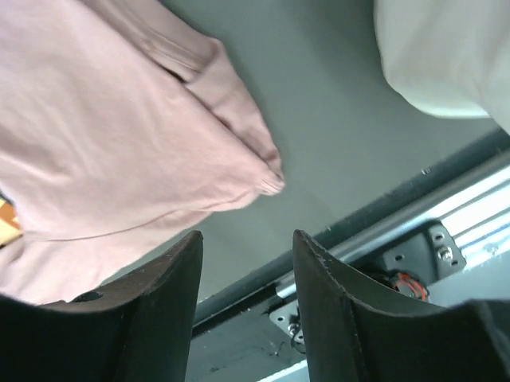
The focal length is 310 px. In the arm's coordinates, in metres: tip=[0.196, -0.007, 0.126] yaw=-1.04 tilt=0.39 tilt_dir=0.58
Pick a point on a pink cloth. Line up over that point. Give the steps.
Pink cloth: pixel (121, 153)
Going straight down, the gripper lands at: (251, 163)
Gap right in the picture ≈ -0.106 m
Gap up in the picture ≈ -0.003 m
Picture right, in the arm's axes = (cos(yaw), sin(yaw)) = (cos(-1.04), sin(-1.04)) = (0.506, -0.862)
Picture up, in the arm's axes = (-sin(yaw), cos(yaw)) = (0.862, 0.506)
Move = gap right × picture right + gap up × picture up = -0.106 × (0.506, -0.862) + (-0.003) × (0.862, 0.506) = (-0.056, 0.090) m
New position = tip + move = (0.196, -0.007) + (-0.056, 0.090) = (0.140, 0.083) m
Length of the move = √((-0.056)² + 0.090²) = 0.106 m
Lined up already (within 0.02 m)? 0.106 ≥ 0.02, so no
